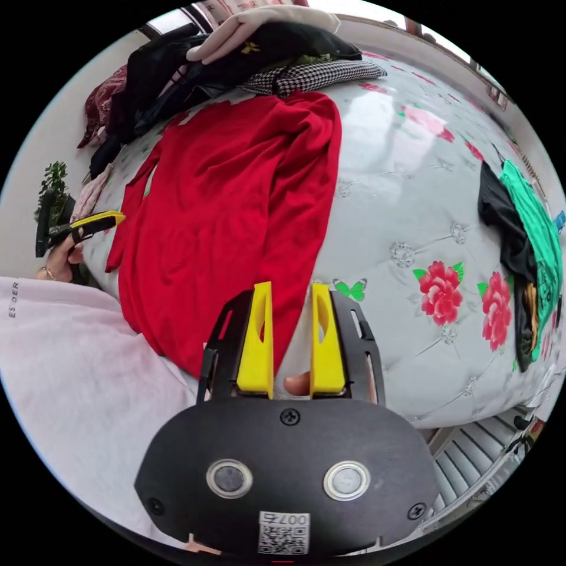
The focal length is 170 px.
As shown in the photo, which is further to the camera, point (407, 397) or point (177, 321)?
point (177, 321)

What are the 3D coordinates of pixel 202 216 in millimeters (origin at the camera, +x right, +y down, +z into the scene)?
(-116, -103, 207)

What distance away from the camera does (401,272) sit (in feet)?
0.517

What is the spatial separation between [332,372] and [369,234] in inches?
6.34

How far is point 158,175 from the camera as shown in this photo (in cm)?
23.4

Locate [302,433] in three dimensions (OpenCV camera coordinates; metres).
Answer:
(0.006, 0.044, 0.039)

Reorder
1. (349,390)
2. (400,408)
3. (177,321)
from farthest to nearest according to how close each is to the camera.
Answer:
(177,321) → (400,408) → (349,390)

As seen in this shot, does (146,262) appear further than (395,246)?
Yes

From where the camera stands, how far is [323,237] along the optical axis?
0.175 meters

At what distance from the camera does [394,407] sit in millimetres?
138

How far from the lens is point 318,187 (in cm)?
17.8

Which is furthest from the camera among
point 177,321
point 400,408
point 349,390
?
point 177,321

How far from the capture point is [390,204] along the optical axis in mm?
165

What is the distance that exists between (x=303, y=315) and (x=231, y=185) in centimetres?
20.2

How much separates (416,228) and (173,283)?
330mm

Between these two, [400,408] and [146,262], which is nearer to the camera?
[400,408]

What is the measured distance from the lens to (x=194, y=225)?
0.682ft

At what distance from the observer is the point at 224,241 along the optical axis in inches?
7.64

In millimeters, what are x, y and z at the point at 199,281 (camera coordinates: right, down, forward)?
(-108, -9, 197)

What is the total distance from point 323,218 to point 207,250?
0.487 feet

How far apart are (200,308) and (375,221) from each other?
239 millimetres

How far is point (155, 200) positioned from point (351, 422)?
0.383 metres

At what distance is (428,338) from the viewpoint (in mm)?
143
